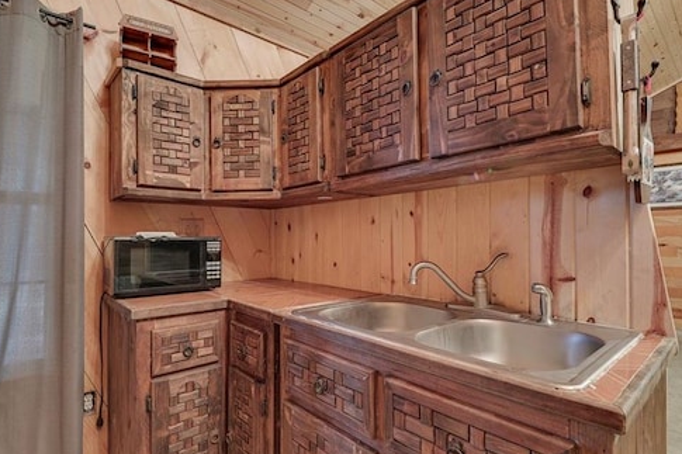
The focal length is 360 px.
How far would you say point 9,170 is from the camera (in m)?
1.51

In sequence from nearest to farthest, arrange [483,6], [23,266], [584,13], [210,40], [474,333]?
[584,13], [483,6], [474,333], [23,266], [210,40]

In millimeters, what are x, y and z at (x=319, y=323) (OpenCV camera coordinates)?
(-68, 312, 1153)

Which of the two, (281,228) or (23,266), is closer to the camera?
(23,266)

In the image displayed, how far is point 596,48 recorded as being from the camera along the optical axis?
0.87m

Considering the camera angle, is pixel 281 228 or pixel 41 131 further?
pixel 281 228

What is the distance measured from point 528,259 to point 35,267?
2.01m

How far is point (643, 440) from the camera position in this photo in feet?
2.52

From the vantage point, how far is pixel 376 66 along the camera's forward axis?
1.38 meters

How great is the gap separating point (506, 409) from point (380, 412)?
14.4 inches

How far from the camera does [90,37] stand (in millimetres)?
1802

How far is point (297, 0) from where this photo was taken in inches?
78.5

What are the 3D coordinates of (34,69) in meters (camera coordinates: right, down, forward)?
(-1.33, -0.68, 1.57)

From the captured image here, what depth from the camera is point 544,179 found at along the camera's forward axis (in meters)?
1.29

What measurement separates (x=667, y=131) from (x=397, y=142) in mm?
5110

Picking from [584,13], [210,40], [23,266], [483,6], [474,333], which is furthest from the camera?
[210,40]

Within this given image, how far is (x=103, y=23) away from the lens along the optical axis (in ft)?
6.02

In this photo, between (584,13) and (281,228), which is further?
(281,228)

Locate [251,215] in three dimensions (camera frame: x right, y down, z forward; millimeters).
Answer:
(-596, -72, 2388)

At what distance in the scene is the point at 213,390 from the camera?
1528 mm

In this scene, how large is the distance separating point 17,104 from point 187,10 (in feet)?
3.44

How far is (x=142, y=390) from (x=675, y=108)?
6126mm

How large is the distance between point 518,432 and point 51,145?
2.03 m
